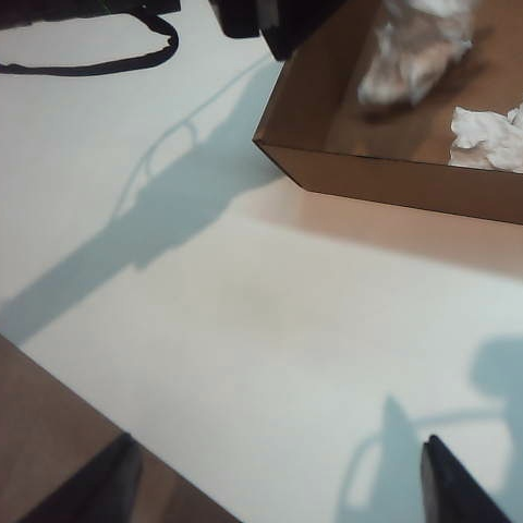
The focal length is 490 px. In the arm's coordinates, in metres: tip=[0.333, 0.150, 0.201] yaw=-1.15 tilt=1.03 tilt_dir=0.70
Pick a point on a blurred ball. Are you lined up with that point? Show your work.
Blurred ball: pixel (414, 45)
Going straight down, the gripper lands at: (461, 473)
Error right in the image ~ 0.000 m
Error up in the image ~ 0.242 m
Image right, in the arm's axes = (cos(yaw), sin(yaw)) = (cos(-1.15), sin(-1.15)) = (0.408, -0.913)
Image up, in the arm's axes = (-sin(yaw), cos(yaw)) = (0.913, 0.408)
Move = error right * image right + error up * image up = 0.000 * (0.408, -0.913) + 0.242 * (0.913, 0.408) = (0.221, 0.099) m
New position = tip + move = (0.333, 0.150) + (0.221, 0.099) = (0.554, 0.249) m
Distance to move = sqrt(0.221**2 + 0.099**2) = 0.242 m
Lined up (within 0.02 m)? 0.242 >= 0.02, so no
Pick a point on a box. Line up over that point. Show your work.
Box: pixel (430, 184)
Going straight down, the gripper lands at: (461, 473)
Error right in the image ~ 0.004 m
Error up in the image ~ 0.139 m
Image right, in the arm's axes = (cos(yaw), sin(yaw)) = (cos(-1.15), sin(-1.15)) = (0.408, -0.913)
Image up, in the arm's axes = (-sin(yaw), cos(yaw)) = (0.913, 0.408)
Move = error right * image right + error up * image up = 0.004 * (0.408, -0.913) + 0.139 * (0.913, 0.408) = (0.129, 0.053) m
New position = tip + move = (0.333, 0.150) + (0.129, 0.053) = (0.462, 0.203) m
Distance to move = sqrt(0.129**2 + 0.053**2) = 0.139 m
Lined up to begin with (within 0.02 m)? 0.139 >= 0.02, so no
